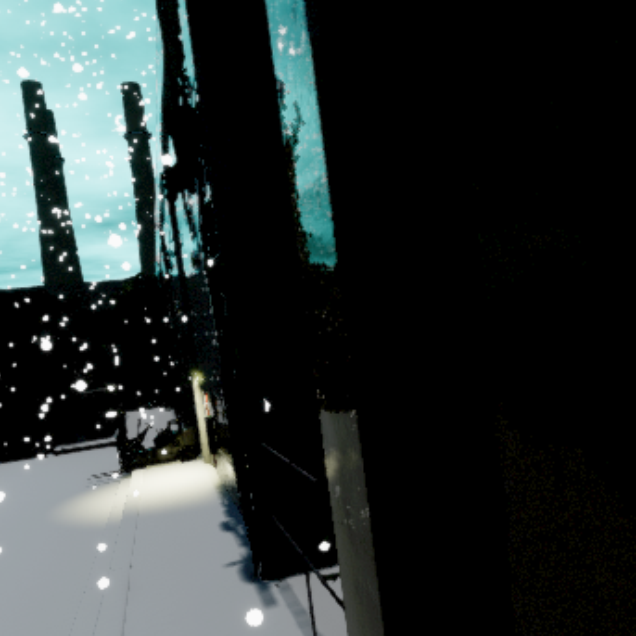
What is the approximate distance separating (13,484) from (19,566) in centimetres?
1132

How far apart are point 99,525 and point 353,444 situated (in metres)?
12.2

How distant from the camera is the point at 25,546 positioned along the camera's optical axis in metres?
12.9

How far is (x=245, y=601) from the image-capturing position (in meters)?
7.54

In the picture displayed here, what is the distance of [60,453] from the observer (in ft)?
93.5

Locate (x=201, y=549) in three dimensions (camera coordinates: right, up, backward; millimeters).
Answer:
(-2007, -4062, -10018)

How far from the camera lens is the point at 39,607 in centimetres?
911

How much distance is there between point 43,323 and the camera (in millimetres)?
48764

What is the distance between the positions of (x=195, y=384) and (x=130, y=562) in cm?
932

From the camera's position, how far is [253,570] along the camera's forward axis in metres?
8.68

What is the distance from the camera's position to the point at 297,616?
6.87 meters

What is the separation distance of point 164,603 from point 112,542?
4.61 metres

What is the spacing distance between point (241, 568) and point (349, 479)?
592 cm

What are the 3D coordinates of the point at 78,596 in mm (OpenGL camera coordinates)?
(-3830, -4523, -9351)

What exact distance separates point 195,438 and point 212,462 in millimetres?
1976

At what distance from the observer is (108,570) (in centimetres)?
1022

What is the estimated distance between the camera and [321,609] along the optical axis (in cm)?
699

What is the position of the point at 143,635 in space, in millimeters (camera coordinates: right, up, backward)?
(-2115, -3895, -6993)
